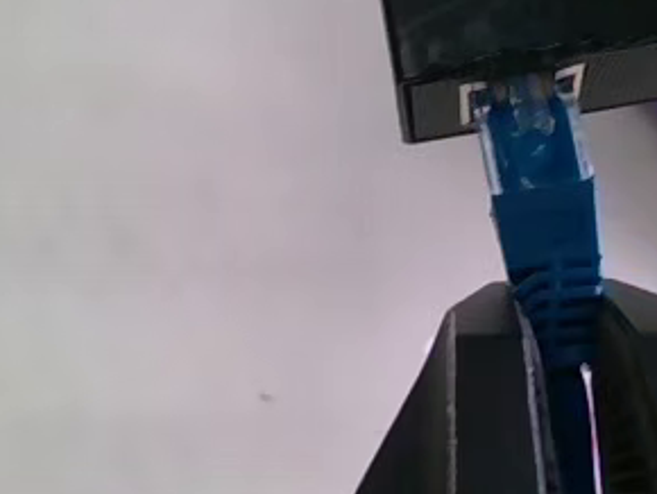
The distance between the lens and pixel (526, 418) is 7.0 cm.
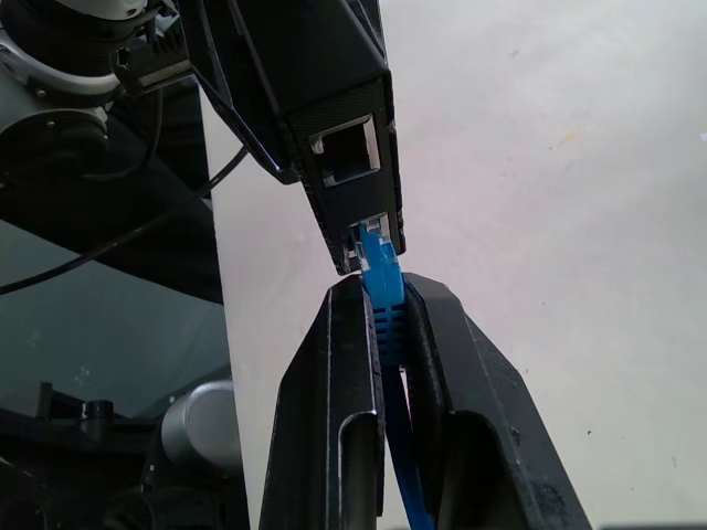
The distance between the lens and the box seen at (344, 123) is 8.2 cm.
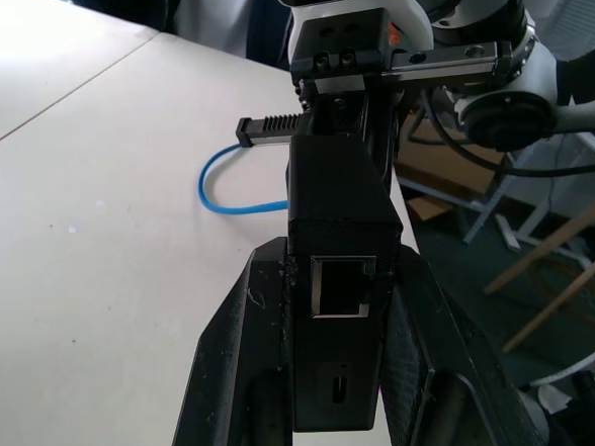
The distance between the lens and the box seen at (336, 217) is 7.3 cm.
